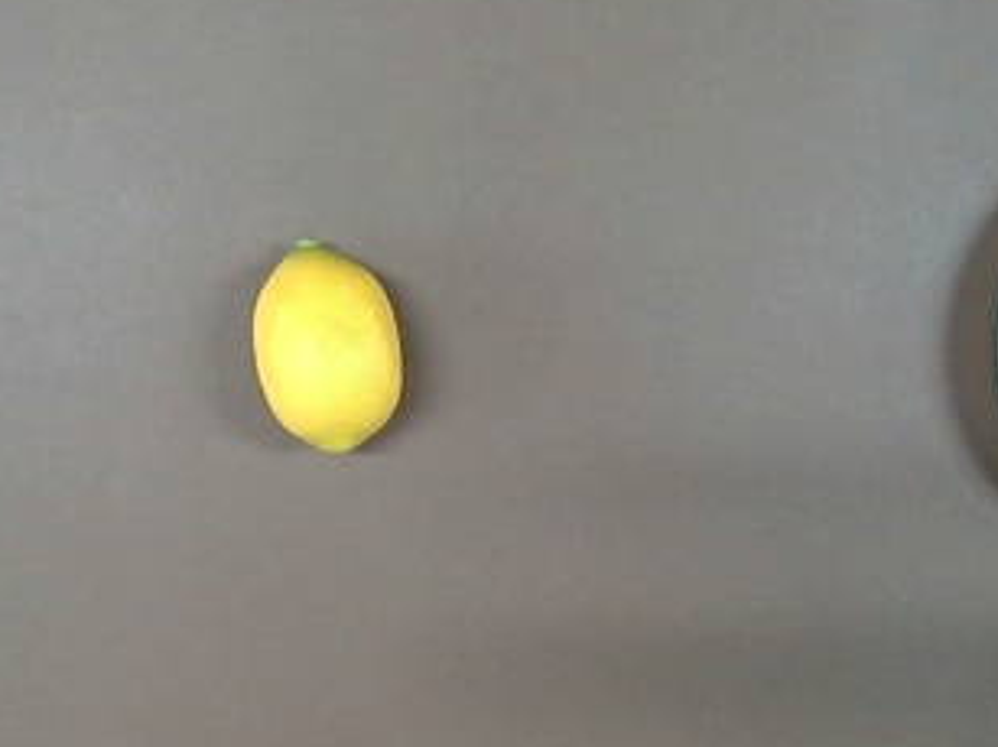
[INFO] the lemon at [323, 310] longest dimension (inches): 3.4
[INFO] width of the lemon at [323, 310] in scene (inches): 2.4
